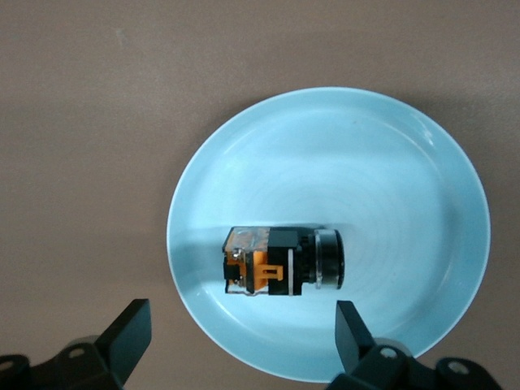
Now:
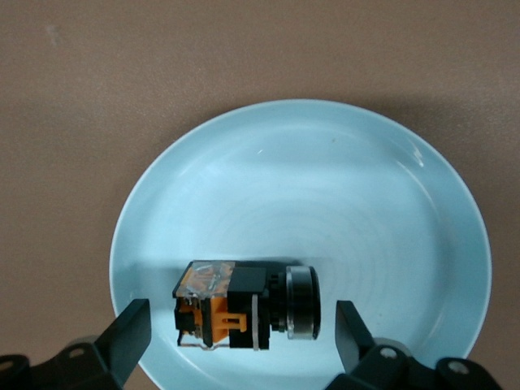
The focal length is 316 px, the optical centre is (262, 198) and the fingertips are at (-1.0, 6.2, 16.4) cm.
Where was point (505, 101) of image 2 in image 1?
[505, 87]
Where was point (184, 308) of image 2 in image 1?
[231, 261]
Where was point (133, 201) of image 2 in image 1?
[187, 175]
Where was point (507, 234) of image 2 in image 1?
[506, 203]
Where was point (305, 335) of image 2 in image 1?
[330, 285]
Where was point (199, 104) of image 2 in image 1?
[240, 92]
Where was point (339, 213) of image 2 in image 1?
[359, 185]
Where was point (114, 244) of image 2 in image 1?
[170, 214]
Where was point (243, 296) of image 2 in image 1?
[281, 250]
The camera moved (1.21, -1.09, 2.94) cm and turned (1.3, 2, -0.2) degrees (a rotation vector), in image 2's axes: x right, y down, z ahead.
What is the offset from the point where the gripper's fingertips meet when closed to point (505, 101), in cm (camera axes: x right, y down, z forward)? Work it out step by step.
In image 1: (505, 87)
Lens distortion: small
With the camera's turn undone = (505, 87) rotated by (-1.3, -2, 0.2) degrees = (487, 98)
Shift in x = 487 − 505 = -18 px
Pixels from centre = 487 − 262 = 225 px
Depth = (focal length × move right − pixels from centre × move ahead) ÷ shift = (316 × 1.21 − 225 × 2.94) ÷ (-18) = (382.36 − 661.5) ÷ (-18) = -279.14 ÷ (-18) = 15.5 cm
Right of the camera ≈ 12.1 cm
Down from the camera ≈ -4.8 cm
Offset = (right, down, depth) − fingertips = (12.1, -4.8, 15.5) − (-1.0, 6.2, 16.4) = (13.1, -11.0, -0.9) cm
Between the fingers? no
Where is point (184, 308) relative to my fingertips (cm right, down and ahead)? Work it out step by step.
In image 1: (231, 261)
Lens distortion: small
With the camera's turn undone = (231, 261) rotated by (-1.3, -2, 0.2) degrees = (219, 269)
Shift in y = 269 − 308 = -39 px
Pixels from centre = 269 − 198 = 71 px
Depth = (focal length × move down − pixels from centre × move ahead) ÷ shift = (316 × (-1.09) − 71 × 2.94) ÷ (-39) = (-344.44 − 208.74) ÷ (-39) = -553.18 ÷ (-39) = 14.2 cm
Right of the camera = (x − centre x) × depth ÷ focal length = (184 − 262) × 14.2 ÷ 316 = -3.5 cm
Down from the camera = (y − centre y) × depth ÷ focal length = (308 − 198) × 14.2 ÷ 316 = 4.9 cm
Offset = (right, down, depth) − fingertips = (-3.5, 4.9, 14.2) − (-1.0, 6.2, 16.4) = (-2.5, -1.3, -2.2) cm
Between the fingers? maybe
